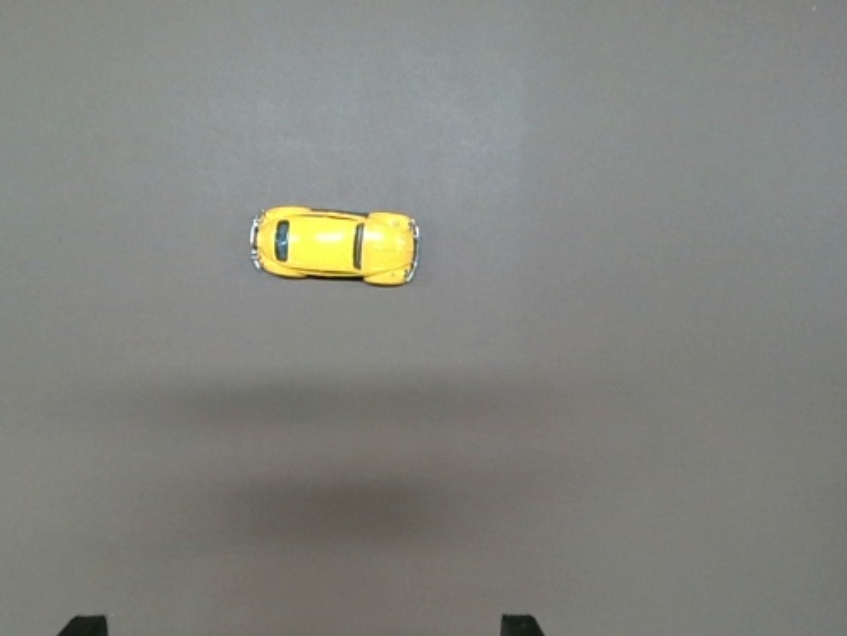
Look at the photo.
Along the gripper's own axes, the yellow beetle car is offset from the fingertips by 0.9 inches to the left, 5.0 inches up and 11.0 inches forward.
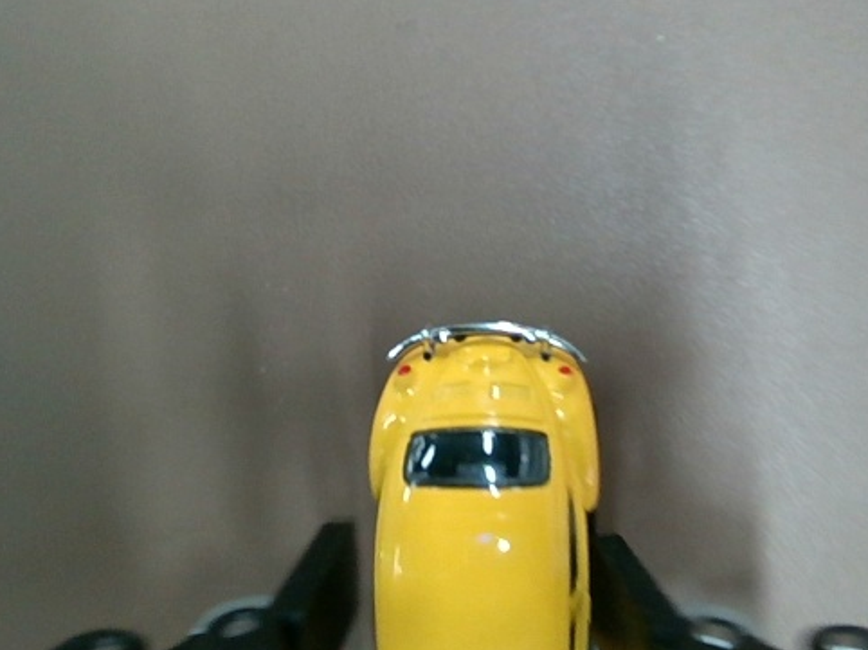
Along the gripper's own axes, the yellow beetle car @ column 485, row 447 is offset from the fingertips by 0.2 inches to the right, 1.5 inches up and 1.3 inches back.
